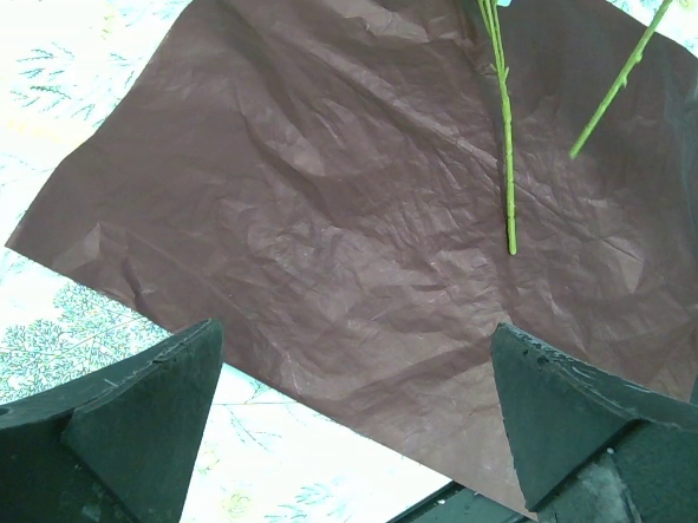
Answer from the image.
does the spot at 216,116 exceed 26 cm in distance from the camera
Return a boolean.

True

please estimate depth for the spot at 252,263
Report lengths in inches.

13.5

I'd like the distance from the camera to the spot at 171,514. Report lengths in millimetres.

111

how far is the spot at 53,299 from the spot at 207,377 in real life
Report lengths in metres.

0.224

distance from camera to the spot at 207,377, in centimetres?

13.6

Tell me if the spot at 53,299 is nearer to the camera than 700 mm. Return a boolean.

True

